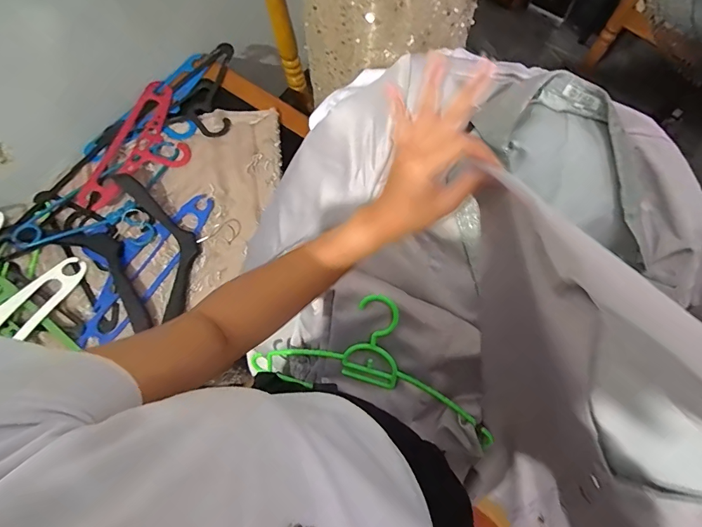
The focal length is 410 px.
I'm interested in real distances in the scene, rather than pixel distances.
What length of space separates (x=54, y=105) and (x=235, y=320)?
1132 mm

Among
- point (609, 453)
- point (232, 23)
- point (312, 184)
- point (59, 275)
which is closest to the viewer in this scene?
point (609, 453)

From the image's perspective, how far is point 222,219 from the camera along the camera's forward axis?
3.065ft

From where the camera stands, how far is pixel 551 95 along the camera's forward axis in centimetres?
50.6

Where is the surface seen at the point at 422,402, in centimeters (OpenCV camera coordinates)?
(10.0, 19.3, 56.0)

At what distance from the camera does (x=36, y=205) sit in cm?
92.8

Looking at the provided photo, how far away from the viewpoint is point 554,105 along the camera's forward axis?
511 mm

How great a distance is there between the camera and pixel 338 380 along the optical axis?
60.2cm

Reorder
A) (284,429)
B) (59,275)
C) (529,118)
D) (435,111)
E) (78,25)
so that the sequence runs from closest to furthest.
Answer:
(284,429) < (435,111) < (529,118) < (59,275) < (78,25)

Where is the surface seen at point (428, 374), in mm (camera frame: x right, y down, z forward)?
(108, 154, 554)

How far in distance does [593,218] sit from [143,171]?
0.932 metres

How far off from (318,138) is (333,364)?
0.331 metres

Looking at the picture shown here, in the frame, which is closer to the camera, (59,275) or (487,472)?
(487,472)

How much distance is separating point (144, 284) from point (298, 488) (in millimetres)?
789

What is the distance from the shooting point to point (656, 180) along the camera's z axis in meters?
0.518

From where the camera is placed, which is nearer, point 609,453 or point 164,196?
point 609,453

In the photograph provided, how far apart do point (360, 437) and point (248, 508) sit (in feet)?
0.549

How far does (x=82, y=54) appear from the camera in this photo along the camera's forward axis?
1064 millimetres

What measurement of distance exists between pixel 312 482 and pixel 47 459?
0.123 meters

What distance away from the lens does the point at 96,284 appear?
0.893 meters

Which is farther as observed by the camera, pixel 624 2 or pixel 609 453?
pixel 624 2

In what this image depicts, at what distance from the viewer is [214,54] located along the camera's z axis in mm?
1105

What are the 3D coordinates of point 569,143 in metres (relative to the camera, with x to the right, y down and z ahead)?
(0.278, -0.152, 0.500)
